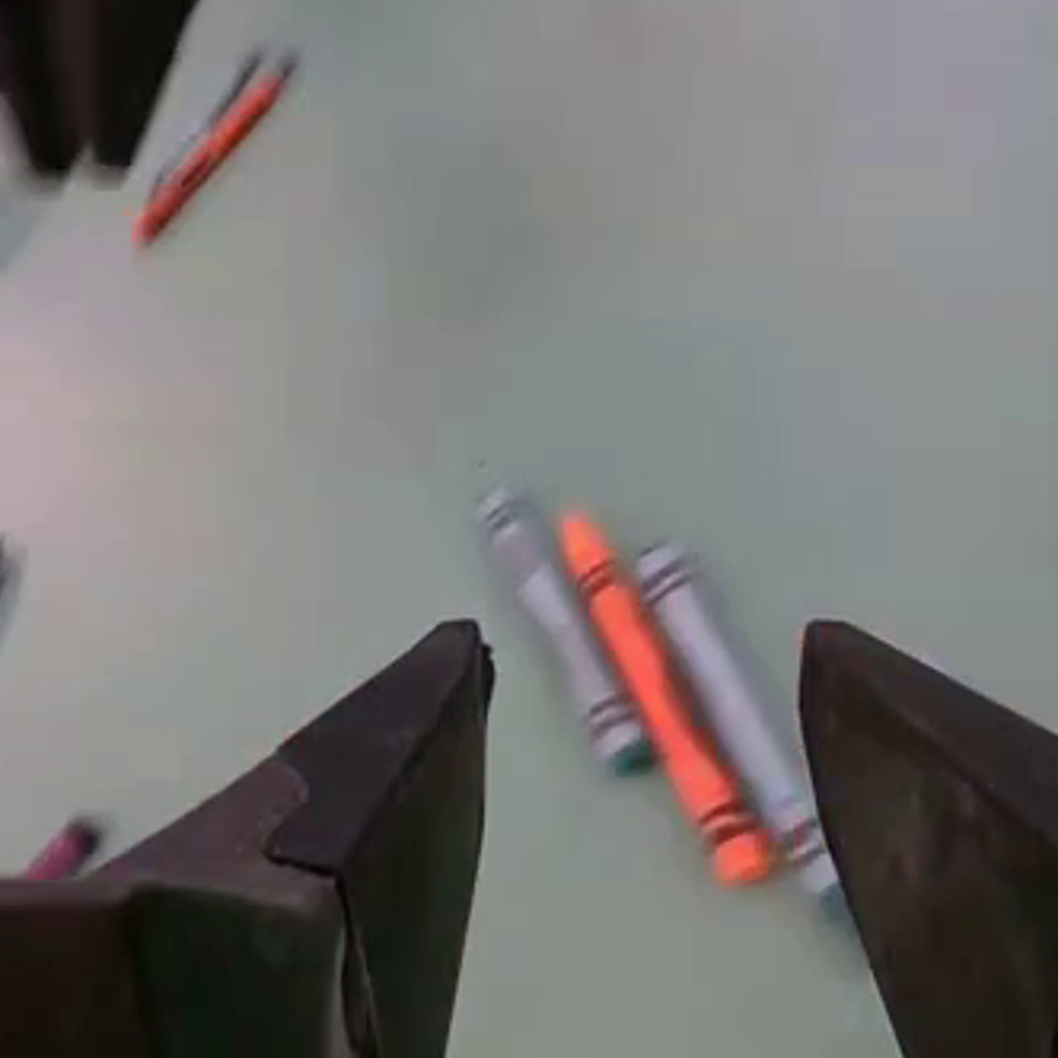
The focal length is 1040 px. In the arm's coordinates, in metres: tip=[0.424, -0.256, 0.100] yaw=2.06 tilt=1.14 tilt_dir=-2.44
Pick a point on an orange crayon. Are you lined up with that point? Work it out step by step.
Orange crayon: pixel (699, 775)
Going straight down, the gripper lands at: (831, 953)
Gap right in the picture ≈ -0.016 m
Gap up in the picture ≈ 0.031 m
Picture right, in the arm's axes = (cos(yaw), sin(yaw)) = (cos(2.06), sin(2.06)) = (-0.470, 0.883)
Picture up, in the arm's axes = (-sin(yaw), cos(yaw)) = (-0.883, -0.470)
Move = gap right · picture right + gap up · picture up = -0.016 · (-0.470, 0.883) + 0.031 · (-0.883, -0.470) = (-0.020, -0.029) m
Goal = tip + move = (0.424, -0.256) + (-0.020, -0.029) = (0.404, -0.285) m
Distance to move = √((-0.020)² + (-0.029)²) = 0.035 m
Lined up (within 0.02 m)? 0.035 ≥ 0.02, so no
